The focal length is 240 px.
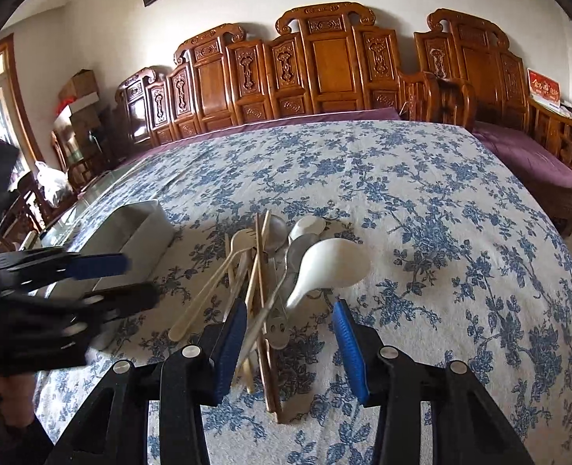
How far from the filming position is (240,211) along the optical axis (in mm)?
328

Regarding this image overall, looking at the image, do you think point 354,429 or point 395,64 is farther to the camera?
point 395,64

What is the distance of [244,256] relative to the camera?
0.238 meters

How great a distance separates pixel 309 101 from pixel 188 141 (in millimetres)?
729

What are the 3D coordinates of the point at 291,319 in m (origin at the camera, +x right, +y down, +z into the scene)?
(0.005, 0.070, 0.187)

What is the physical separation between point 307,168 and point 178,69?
1467 millimetres

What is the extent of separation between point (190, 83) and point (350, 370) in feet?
5.429

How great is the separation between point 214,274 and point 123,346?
0.430 ft

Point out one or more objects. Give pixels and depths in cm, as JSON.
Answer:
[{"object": "big white ceramic spoon", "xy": [331, 265], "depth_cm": 18.0}, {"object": "empty metal tin", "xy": [135, 233], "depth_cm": 24.3}, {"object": "blue-flowered cloth", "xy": [428, 202], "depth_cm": 26.5}]

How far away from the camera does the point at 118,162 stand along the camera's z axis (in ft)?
4.990

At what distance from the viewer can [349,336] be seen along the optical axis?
0.094 metres

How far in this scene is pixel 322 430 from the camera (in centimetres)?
11.4

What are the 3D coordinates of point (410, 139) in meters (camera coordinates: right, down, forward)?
(0.257, -0.199, 0.430)

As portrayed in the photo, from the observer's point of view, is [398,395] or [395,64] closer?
[398,395]

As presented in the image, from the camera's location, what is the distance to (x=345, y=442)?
0.104 m

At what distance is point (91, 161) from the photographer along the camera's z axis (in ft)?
4.440

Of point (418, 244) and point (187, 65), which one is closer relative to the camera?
point (418, 244)

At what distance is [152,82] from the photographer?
4.202 feet
